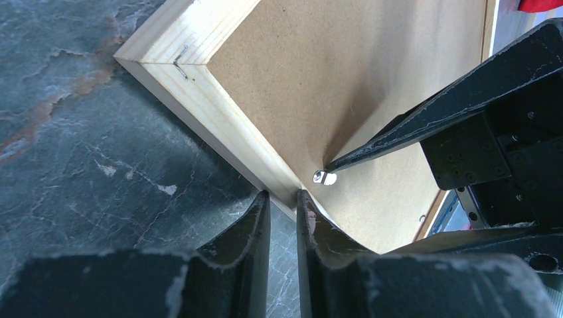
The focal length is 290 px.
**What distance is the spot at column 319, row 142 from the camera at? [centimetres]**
16.4

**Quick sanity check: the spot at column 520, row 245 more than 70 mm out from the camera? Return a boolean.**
true

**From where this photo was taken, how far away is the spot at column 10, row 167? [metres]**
0.078

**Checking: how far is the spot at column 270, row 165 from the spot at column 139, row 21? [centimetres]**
7.1

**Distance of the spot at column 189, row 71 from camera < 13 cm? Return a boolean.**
true

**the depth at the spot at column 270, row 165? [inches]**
5.0

